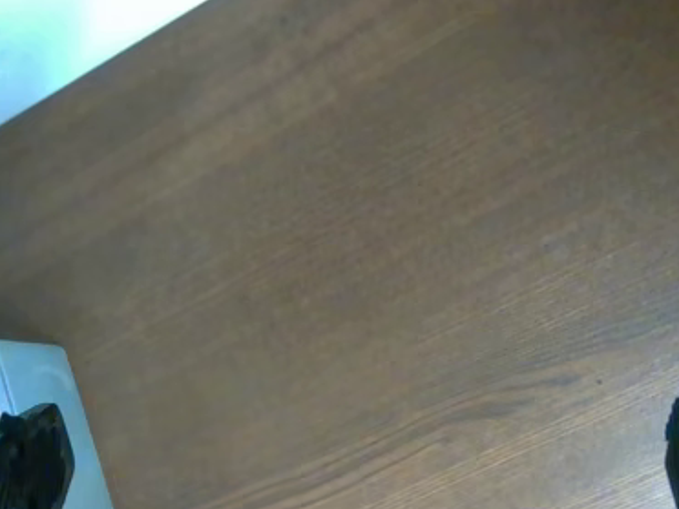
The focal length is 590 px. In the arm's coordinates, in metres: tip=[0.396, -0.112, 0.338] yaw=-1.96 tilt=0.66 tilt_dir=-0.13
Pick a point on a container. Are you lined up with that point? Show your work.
Container: pixel (20, 369)
Spot straight below the gripper: (450, 367)
Offset right in the image ≈ -0.303 m
Offset up in the image ≈ -0.005 m
Image right, in the arm's axes = (cos(yaw), sin(yaw)) = (cos(-1.96), sin(-1.96)) = (-0.379, -0.925)
Image up, in the arm's axes = (-sin(yaw), cos(yaw)) = (0.925, -0.379)
Move = offset right × image right + offset up × image up = -0.303 × (-0.379, -0.925) + (-0.005) × (0.925, -0.379) = (0.110, 0.282) m
Target = tip + move = (0.396, -0.112) + (0.110, 0.282) = (0.506, 0.170) m
Distance to move = √(0.110² + 0.282²) = 0.303 m
Lined up (within 0.02 m)? 0.303 ≥ 0.02, so no
